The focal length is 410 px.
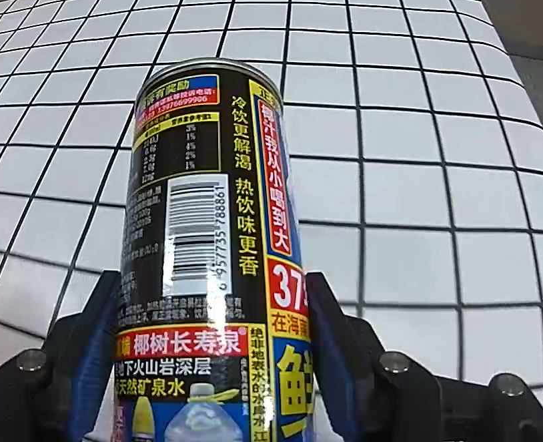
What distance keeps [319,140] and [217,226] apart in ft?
0.416

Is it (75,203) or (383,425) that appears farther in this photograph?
(75,203)

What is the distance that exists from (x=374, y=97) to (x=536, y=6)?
1.627 metres

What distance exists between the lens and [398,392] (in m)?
0.073

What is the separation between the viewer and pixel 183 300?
9.2 centimetres

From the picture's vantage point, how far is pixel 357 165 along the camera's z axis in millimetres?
203

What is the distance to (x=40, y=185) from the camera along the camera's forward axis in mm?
209

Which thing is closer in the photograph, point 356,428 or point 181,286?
point 356,428

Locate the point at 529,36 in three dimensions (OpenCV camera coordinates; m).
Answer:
(1.134, -0.725, 1.365)

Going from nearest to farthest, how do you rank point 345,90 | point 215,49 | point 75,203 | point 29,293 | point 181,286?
point 181,286, point 29,293, point 75,203, point 345,90, point 215,49

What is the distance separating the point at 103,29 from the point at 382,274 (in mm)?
280

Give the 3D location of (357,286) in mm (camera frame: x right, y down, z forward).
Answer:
(37, 28, 172)

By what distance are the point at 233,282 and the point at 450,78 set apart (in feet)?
0.697

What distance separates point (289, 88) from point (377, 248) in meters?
0.111

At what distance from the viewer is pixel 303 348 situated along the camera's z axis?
3.90 inches

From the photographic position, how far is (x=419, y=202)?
0.191 m

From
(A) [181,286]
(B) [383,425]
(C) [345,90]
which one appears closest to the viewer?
(B) [383,425]

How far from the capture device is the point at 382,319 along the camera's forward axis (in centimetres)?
16.4

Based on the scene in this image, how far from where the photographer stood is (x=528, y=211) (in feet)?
0.604

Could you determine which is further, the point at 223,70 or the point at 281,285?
the point at 223,70

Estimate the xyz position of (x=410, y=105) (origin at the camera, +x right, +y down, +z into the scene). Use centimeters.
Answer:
(8.2, -6.4, 22.3)

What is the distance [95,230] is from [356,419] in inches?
6.42

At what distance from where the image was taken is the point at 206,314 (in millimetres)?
91
